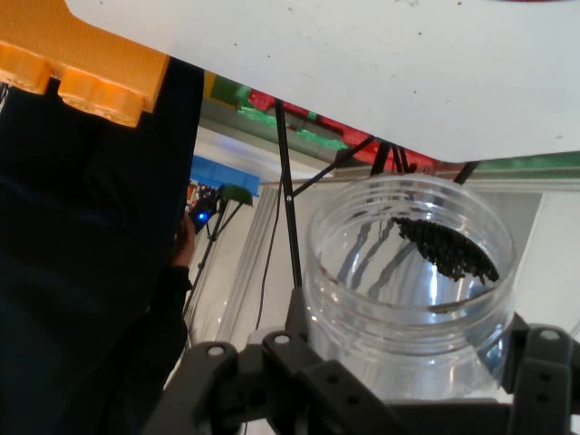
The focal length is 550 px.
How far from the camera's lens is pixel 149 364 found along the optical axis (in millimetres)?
969

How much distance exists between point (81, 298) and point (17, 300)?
9.2cm

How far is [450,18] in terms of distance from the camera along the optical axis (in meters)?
0.40

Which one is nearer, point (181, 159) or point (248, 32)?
point (248, 32)

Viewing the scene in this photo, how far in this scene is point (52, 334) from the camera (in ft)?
2.81

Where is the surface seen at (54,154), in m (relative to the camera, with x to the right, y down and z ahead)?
(-0.390, -0.109, 0.920)

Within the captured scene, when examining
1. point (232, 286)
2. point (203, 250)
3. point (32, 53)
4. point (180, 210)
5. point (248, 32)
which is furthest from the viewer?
point (203, 250)

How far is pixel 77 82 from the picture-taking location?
79.9cm

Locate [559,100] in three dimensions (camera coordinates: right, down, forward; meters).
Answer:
(0.236, -0.104, 0.483)

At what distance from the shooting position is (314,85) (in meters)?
0.67

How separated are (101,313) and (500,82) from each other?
710 millimetres

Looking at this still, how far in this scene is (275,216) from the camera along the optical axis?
2660 mm

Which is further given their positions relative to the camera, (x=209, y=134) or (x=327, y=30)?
(x=209, y=134)

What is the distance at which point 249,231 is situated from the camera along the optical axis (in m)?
3.02

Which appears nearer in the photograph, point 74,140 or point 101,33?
point 101,33

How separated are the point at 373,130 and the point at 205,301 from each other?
3.01 meters

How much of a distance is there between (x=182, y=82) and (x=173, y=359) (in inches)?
19.52

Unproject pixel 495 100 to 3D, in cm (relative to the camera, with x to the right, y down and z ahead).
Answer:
(19.8, -11.5, 53.2)

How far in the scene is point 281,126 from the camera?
958 mm

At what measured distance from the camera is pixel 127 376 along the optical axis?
0.95 meters

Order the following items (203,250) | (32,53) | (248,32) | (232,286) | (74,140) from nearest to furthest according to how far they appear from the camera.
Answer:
(248,32) → (32,53) → (74,140) → (232,286) → (203,250)

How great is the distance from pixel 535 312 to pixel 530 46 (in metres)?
0.56

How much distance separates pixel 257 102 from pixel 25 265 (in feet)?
1.67
